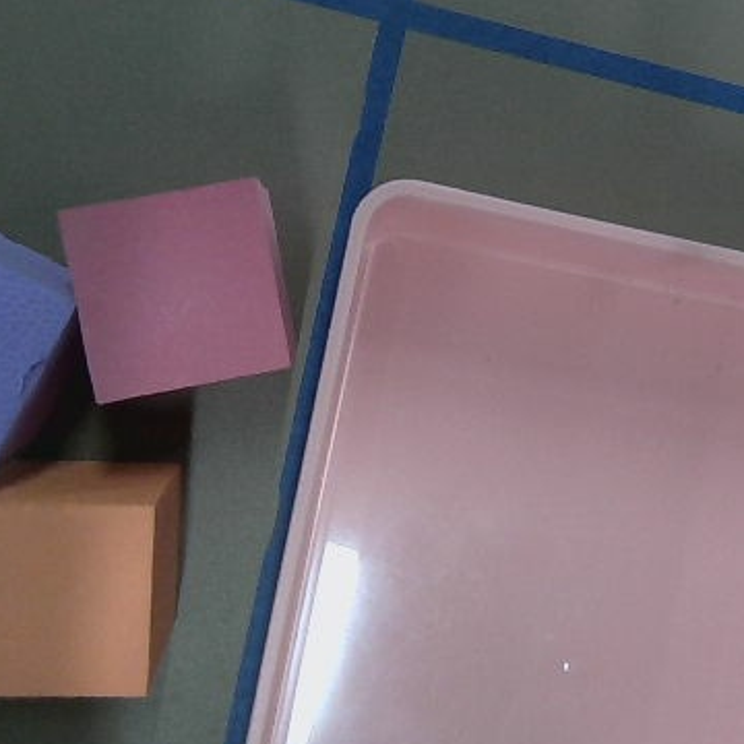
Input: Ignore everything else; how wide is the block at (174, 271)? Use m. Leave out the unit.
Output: 0.061
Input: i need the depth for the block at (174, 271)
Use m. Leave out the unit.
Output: 0.291
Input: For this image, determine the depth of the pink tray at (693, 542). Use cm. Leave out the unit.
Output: 37.9
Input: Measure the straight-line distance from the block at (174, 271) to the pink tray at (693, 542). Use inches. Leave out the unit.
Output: 8.9
